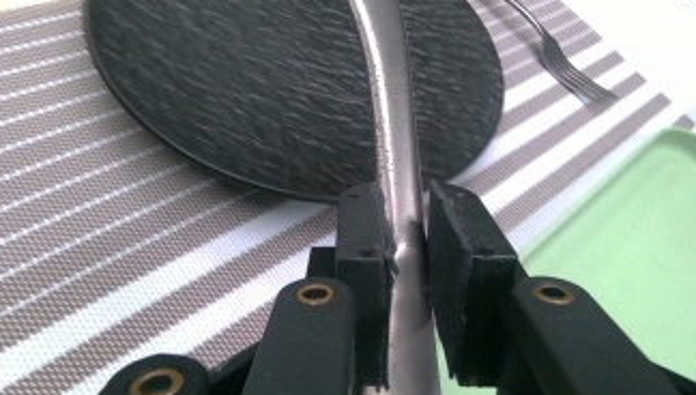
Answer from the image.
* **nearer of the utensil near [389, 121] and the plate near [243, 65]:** the utensil
